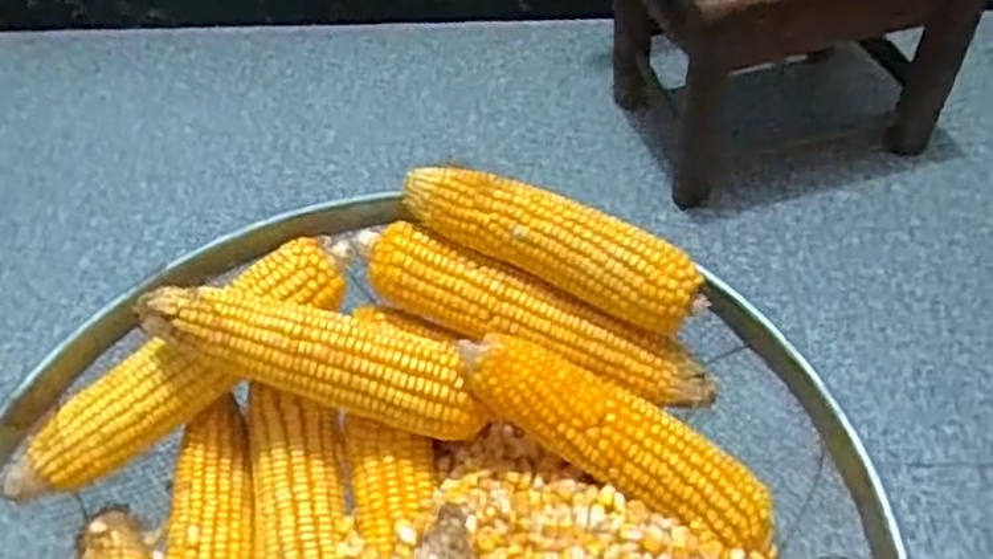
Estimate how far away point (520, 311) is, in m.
0.507
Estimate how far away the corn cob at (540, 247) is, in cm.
51.7
